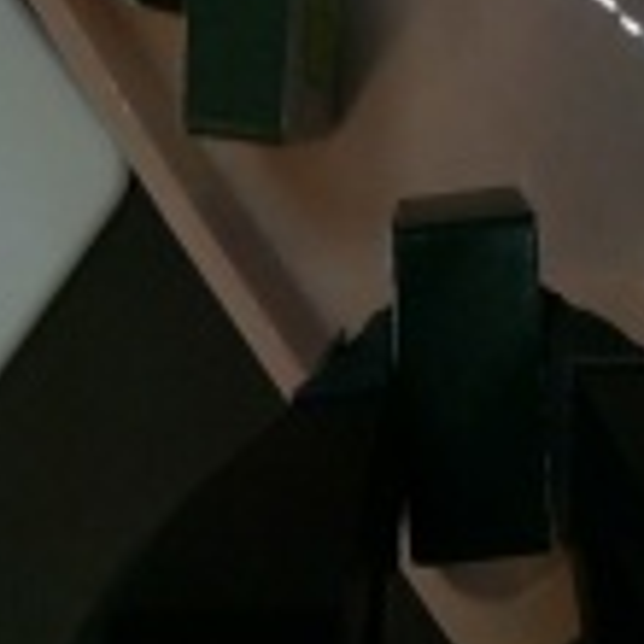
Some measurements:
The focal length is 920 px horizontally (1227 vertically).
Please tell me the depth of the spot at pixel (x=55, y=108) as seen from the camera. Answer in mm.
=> Somewhere near 214 mm.
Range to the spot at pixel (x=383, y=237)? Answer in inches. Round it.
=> Maybe 8 in.
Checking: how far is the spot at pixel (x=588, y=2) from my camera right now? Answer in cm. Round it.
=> 19 cm from the camera.
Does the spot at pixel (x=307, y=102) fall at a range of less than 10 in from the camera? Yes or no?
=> yes
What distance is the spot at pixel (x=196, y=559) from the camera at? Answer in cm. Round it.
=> Looks like 9 cm.
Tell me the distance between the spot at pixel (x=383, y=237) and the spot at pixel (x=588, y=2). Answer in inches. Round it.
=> Around 2 in.
